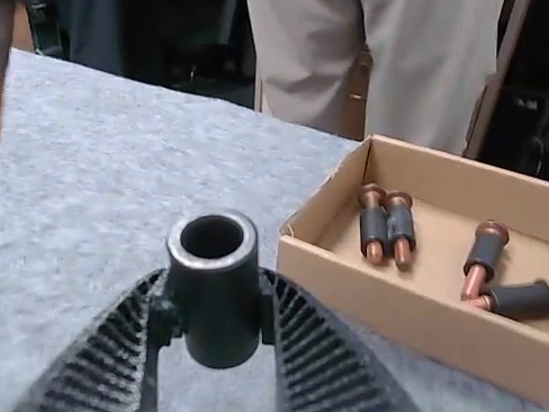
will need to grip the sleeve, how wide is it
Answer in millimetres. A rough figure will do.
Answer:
20 mm
